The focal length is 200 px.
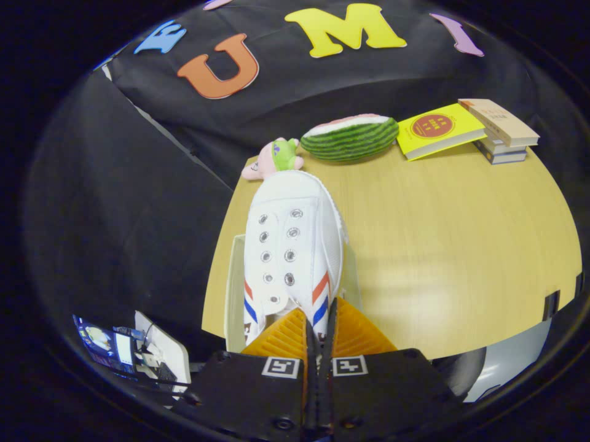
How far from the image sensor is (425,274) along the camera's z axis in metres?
0.31

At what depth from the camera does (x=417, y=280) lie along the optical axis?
313 millimetres

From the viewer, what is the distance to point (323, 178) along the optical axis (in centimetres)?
60.1

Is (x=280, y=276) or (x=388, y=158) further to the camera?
(x=388, y=158)

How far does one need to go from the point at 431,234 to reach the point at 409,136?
352 mm

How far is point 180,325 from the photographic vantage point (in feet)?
2.66

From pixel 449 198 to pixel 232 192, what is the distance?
1086 mm

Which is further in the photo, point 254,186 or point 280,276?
point 254,186

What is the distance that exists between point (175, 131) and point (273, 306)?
101.8cm

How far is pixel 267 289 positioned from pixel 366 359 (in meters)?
0.09

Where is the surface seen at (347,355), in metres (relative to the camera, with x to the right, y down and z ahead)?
(0.022, 0.071, 0.068)

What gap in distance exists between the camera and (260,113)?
678 mm

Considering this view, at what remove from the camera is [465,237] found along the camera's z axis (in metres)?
0.30

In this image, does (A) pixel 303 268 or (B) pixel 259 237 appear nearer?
(A) pixel 303 268

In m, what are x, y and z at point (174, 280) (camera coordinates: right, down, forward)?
(-0.648, 0.354, 0.855)

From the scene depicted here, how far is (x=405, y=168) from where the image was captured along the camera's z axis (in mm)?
479

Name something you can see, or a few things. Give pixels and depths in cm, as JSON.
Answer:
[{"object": "table", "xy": [457, 245], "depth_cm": 30.4}, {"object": "shoe", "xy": [292, 245], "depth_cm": 13.4}]

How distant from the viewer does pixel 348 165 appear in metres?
0.59
